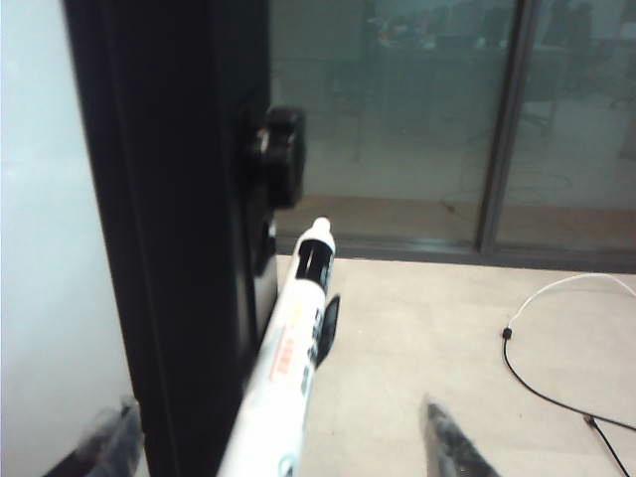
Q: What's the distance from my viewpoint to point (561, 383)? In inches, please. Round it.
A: 50 in
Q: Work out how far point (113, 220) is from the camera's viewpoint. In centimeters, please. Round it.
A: 10 cm
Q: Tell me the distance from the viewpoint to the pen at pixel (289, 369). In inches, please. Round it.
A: 4 in
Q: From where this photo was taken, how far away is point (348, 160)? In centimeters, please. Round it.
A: 172 cm
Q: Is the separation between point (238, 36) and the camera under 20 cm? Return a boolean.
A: true
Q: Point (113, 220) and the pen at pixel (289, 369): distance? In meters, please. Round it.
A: 0.06 m
